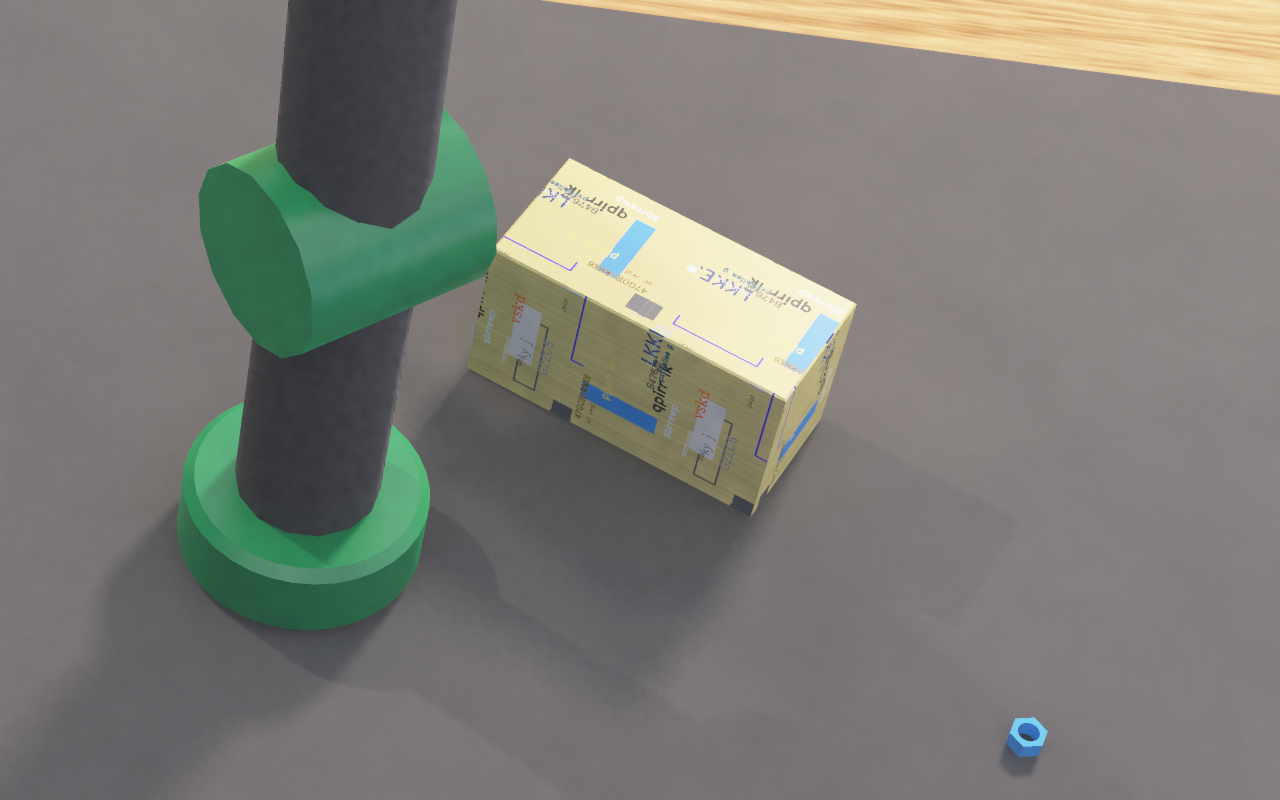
From the viewpoint of this photo, the box at (659, 335) is 1.3 metres away.
From the viewpoint of this photo, the surface at (1143, 564) is 1.4 metres away.
From the viewpoint of this photo, the nut at (1030, 730) is 1.3 metres away.
From the viewpoint of this photo, the surface at (377, 69) is 1.1 metres away.
From the viewpoint of this photo, the surface at (403, 522) is 1.3 metres away.
